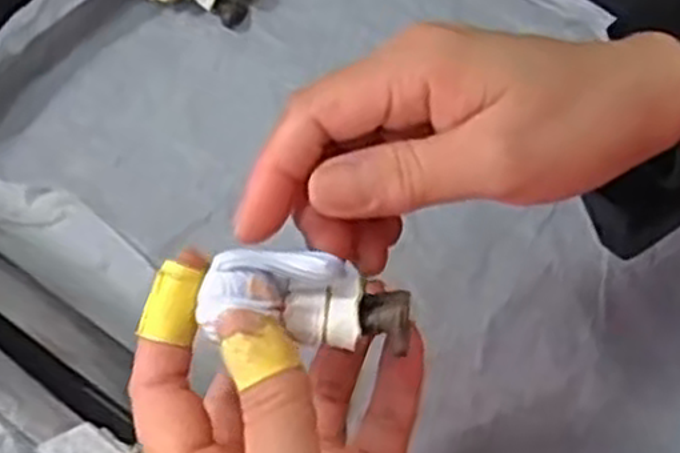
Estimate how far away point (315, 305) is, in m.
0.27
